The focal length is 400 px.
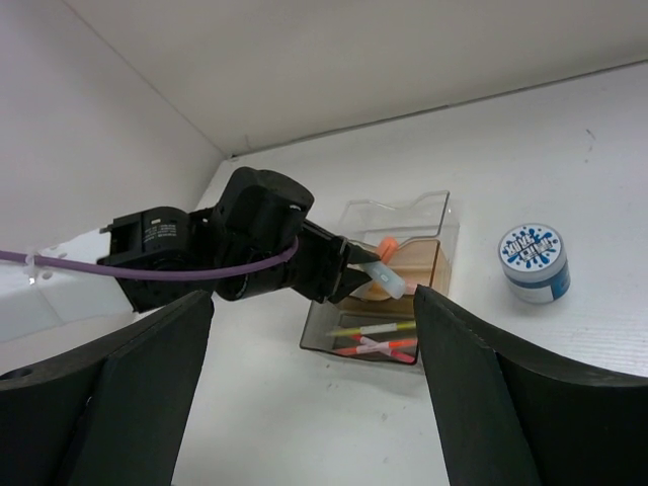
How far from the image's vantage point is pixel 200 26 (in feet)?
2.551

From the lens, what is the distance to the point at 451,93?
0.726 metres

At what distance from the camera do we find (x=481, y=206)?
563 mm

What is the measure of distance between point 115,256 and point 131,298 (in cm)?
3.7

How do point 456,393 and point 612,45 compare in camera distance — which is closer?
point 456,393

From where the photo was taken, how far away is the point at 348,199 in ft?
2.357

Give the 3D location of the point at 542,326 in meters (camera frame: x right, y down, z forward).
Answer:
(0.236, 0.088, 0.433)

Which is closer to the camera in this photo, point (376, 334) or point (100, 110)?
point (376, 334)

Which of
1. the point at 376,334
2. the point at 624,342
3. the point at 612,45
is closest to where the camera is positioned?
the point at 624,342

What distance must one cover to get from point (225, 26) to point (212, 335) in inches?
22.86

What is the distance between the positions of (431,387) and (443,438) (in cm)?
1.6

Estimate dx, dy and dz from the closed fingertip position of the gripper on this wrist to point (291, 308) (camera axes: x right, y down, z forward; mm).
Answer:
(-51, 81, 494)

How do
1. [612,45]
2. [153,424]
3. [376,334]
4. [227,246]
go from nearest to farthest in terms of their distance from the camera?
[153,424] < [227,246] < [376,334] < [612,45]

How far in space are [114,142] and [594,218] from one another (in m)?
0.928

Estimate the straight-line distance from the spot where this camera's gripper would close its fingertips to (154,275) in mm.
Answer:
201

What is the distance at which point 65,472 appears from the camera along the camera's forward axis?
0.069 m

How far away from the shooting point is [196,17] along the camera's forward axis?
2.498 ft

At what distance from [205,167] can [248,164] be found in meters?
0.167

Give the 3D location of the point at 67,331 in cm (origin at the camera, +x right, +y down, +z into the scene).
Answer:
(-52.4, 17.3, 80.1)

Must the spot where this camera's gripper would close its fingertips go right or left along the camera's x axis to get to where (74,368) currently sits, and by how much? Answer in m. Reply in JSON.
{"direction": "left", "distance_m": 0.044}

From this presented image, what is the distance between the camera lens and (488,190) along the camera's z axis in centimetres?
57.1

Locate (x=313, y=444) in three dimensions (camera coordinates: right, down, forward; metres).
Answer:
(-0.016, 0.247, 0.493)

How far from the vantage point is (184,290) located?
33.1 centimetres

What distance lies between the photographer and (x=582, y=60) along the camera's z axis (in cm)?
59.9

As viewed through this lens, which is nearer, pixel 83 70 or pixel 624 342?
pixel 624 342

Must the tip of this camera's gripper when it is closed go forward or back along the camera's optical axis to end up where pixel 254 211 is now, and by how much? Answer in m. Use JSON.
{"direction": "forward", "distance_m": 0.187}

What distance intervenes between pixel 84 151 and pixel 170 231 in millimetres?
674
